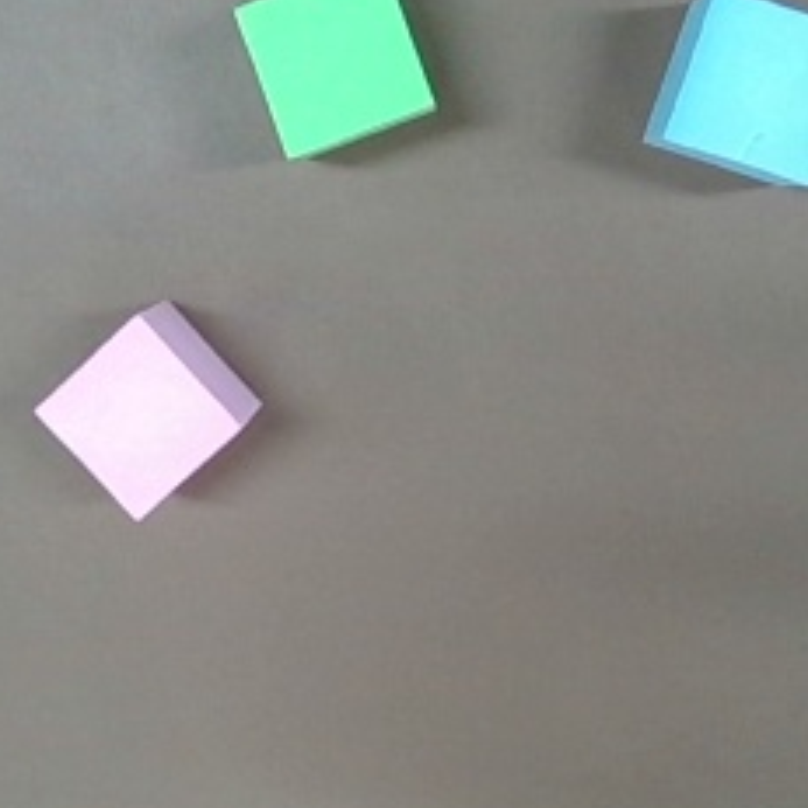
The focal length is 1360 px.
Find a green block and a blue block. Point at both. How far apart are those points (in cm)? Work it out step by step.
Green block: pixel (334, 43), depth: about 51.2 cm
Blue block: pixel (760, 78), depth: about 50.7 cm
Difference in the image plane: about 16.1 cm
Depth difference = 51.2 - 50.7 = 0.5 cm
Distance = sqrt(difference in the image plane^2 + depth difference^2) = sqrt(16.1^2 + 0.5^2) = 16.1 cm
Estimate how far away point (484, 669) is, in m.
0.617
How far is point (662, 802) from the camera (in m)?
0.624
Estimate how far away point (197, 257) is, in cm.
59.1
